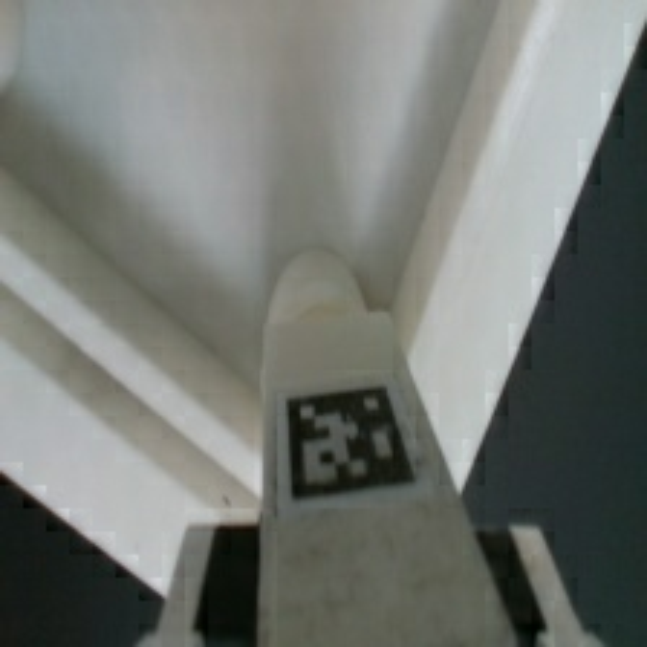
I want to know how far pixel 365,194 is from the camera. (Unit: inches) It's about 5.7 in away.
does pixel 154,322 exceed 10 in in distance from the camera no
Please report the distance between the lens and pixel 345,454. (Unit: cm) 7.4 cm, roughly.
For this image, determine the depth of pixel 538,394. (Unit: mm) I'd say 162 mm.
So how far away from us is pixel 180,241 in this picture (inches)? 5.6 in, roughly.
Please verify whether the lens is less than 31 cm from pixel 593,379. yes
